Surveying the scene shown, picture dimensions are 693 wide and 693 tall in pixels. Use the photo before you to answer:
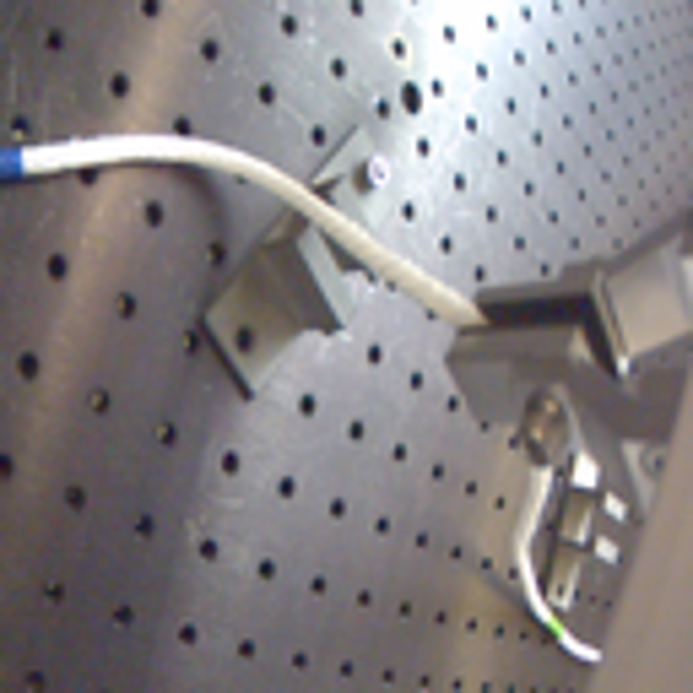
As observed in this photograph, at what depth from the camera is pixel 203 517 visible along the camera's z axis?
7.54 inches

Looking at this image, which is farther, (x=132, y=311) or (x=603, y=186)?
(x=603, y=186)

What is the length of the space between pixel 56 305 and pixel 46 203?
24mm

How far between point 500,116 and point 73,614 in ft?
0.839

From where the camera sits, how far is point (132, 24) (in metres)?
0.170

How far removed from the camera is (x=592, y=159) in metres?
0.333

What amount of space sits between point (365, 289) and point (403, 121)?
0.070 metres

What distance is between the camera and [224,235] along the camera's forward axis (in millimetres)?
193

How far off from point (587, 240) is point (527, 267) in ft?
0.216

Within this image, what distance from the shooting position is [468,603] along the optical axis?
10.80 inches

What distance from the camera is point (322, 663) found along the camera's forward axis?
0.223 m

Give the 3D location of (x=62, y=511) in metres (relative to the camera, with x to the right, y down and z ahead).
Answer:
(-0.092, 0.038, 0.162)

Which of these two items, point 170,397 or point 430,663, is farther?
point 430,663

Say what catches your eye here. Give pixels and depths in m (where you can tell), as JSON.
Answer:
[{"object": "clip", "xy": [278, 295], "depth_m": 0.203}, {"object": "cable", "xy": [262, 170]}]

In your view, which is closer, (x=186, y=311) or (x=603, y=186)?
(x=186, y=311)

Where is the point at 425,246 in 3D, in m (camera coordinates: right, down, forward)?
(0.032, -0.035, 0.248)

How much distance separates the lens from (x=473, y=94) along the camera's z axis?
0.265 meters

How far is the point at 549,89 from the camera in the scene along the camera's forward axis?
30.3 centimetres
